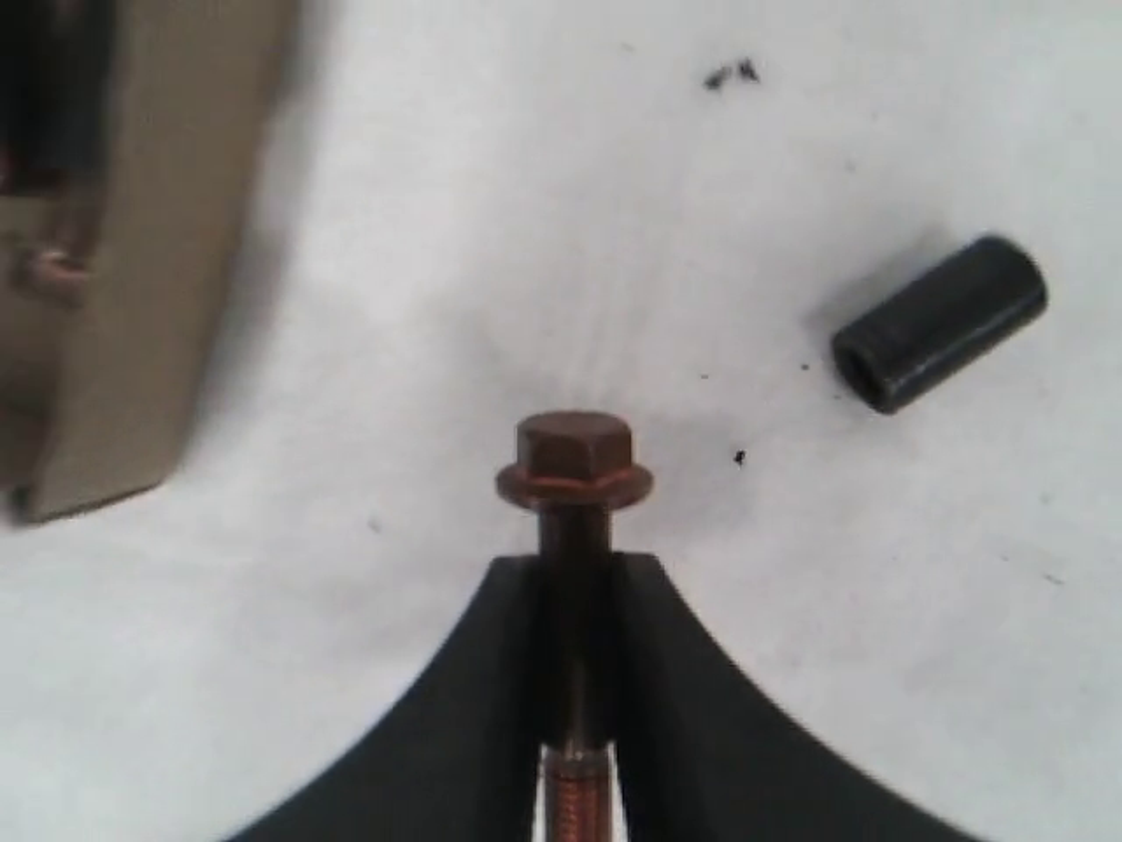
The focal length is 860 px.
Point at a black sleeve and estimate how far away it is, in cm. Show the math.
Position in the image: (938, 325)
Edge pixels: (912, 281), (968, 364)
Size in pixels = √((968 − 912)² + (364 − 281)²) = 100 px
Real size ≈ 1.7 cm
Depth = focal length × real size / size in pixels = 860 × 1.7 / 100 = 14.6 cm
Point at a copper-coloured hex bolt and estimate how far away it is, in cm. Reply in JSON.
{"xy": [572, 483], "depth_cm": 10.5}
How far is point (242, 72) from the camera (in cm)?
14.7
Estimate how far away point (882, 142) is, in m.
0.15
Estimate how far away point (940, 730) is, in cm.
16.6
